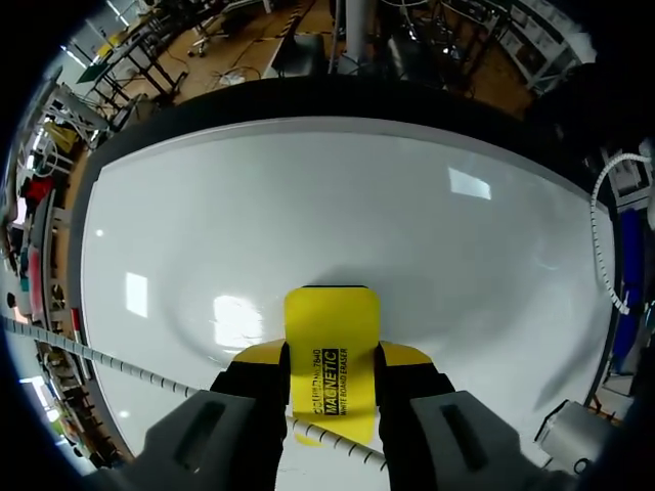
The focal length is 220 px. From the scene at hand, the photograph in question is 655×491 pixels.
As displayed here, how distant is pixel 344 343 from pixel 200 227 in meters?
0.131

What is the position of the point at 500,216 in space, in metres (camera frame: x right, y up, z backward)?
(0.134, 0.027, -0.132)

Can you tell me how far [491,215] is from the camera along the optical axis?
0.132 m

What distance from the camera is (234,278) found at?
0.137 meters

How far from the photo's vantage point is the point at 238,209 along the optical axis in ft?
0.463

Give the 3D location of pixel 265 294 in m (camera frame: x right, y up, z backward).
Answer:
(-0.044, -0.029, -0.135)

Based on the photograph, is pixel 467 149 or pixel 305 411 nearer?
pixel 305 411

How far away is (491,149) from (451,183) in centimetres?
6.7

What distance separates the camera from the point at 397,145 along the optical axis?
0.460 ft

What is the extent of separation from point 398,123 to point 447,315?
147 mm

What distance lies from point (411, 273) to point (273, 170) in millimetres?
118

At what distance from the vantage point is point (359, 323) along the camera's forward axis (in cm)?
9.6

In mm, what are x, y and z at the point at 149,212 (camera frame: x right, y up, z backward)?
(-172, 36, -147)

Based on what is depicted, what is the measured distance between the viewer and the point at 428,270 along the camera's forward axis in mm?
131

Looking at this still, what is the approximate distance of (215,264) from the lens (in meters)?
0.138

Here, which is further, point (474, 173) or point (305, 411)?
point (474, 173)

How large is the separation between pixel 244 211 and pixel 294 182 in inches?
1.59

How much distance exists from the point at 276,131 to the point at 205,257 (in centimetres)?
11.0

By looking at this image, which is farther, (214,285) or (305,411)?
(214,285)

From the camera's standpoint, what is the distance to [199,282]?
0.451 feet

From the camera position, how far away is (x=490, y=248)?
130 mm
